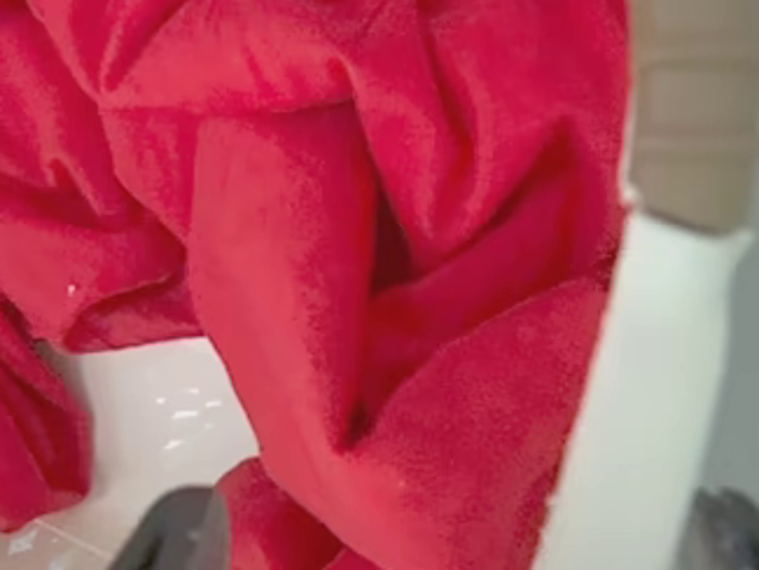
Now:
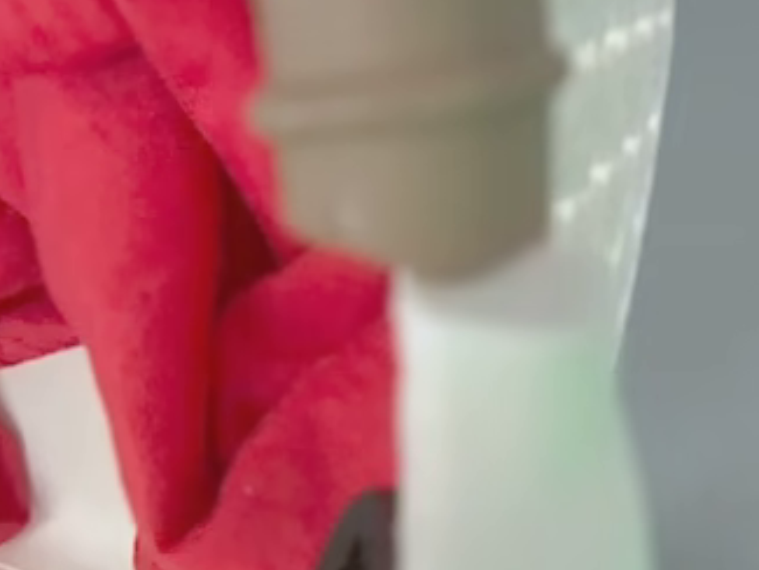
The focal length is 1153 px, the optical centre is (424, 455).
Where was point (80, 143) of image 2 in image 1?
moved
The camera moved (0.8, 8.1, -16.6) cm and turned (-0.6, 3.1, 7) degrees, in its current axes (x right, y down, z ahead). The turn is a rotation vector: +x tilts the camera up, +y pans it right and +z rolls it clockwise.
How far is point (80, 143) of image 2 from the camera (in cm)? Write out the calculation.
In image 1: it moved, so can't triangulate
Depth ≈ 18.8 cm
